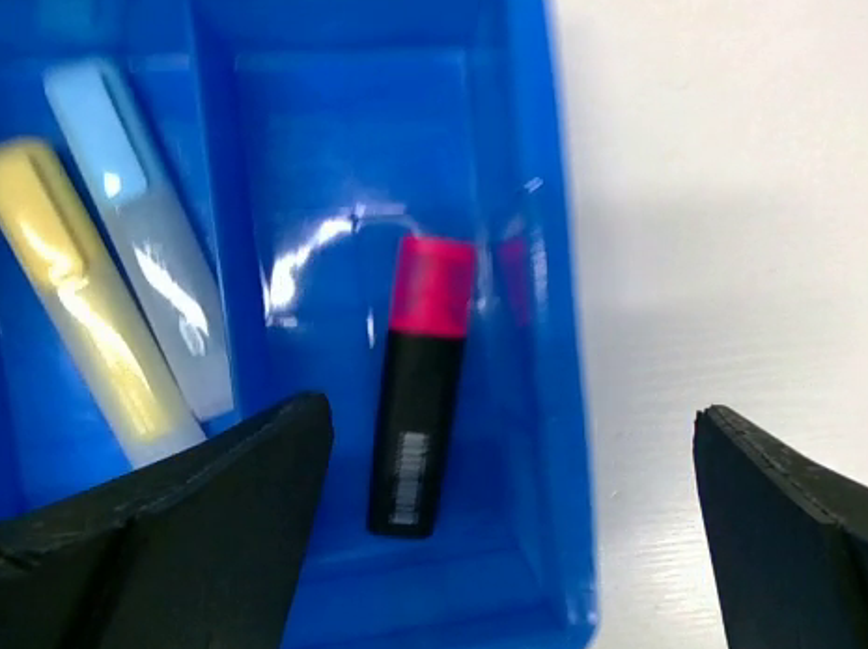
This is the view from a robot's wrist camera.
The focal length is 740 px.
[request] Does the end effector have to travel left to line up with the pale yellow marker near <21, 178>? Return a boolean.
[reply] true
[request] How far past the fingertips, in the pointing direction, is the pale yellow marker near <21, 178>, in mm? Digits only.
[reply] 93
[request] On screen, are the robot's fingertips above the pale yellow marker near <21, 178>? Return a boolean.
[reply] false
